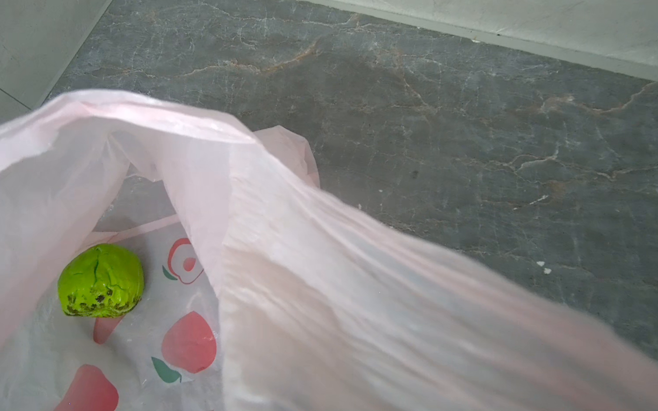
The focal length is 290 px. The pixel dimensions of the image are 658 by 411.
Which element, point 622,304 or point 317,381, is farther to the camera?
point 622,304

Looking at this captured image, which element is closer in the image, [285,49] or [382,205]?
[382,205]

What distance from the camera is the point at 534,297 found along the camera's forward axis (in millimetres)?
288

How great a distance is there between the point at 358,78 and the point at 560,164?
0.22 m

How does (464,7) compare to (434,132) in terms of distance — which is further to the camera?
(464,7)

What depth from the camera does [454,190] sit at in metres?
0.32

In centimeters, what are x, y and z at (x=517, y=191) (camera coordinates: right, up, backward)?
(17.8, 1.2, -31.7)

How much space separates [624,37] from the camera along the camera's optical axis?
1.159ft

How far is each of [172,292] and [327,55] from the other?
31.1 cm

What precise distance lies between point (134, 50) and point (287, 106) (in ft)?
0.83

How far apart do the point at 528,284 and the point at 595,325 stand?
0.185 feet

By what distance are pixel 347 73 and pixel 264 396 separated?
1.101 feet

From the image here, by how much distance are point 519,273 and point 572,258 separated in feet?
0.15

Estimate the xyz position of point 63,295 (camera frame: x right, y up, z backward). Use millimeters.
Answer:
(-212, -68, -201)

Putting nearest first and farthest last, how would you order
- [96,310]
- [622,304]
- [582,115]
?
[96,310]
[622,304]
[582,115]

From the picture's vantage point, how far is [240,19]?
0.39m

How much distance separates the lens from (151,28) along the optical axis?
39.6 cm

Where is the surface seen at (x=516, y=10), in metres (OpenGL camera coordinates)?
(0.199, 0.199, -0.361)

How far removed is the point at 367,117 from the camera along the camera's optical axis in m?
0.34

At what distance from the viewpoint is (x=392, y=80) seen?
14.06 inches

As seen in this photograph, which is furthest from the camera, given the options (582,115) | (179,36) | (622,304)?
(179,36)

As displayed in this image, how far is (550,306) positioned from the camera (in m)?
0.29

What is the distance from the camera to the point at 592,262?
0.976 ft
